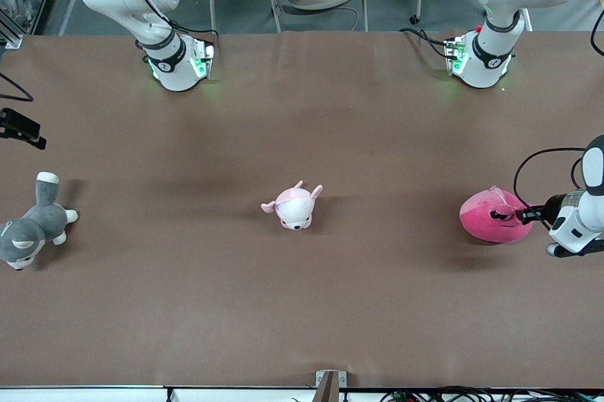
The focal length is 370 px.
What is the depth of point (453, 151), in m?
1.188
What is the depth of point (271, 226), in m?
1.117
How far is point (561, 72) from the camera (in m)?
1.297
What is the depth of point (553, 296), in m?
1.028
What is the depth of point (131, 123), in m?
1.248
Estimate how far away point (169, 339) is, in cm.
100.5
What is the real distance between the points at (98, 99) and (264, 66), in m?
0.587
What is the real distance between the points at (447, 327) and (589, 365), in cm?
36.9
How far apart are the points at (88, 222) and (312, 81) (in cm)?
85.1
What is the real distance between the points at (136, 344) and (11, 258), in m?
0.394
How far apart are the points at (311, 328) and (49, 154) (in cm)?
102.9
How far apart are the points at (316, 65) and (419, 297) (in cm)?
85.7
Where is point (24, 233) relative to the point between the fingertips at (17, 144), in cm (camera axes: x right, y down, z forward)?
-22.5, 19.0, 29.0
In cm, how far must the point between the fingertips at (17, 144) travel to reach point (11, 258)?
46.6
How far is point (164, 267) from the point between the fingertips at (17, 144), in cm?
50.7
